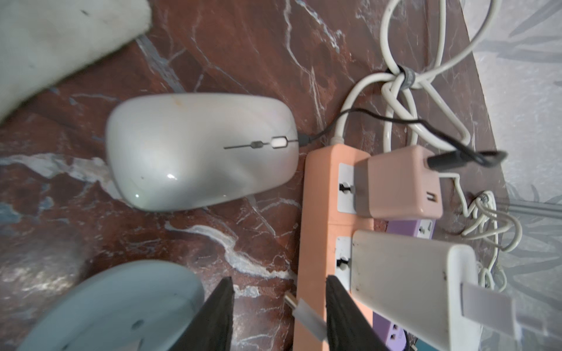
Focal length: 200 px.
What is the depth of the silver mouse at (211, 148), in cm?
10.7
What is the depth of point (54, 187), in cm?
9.0
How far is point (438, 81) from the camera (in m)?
0.300
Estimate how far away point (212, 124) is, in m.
0.103
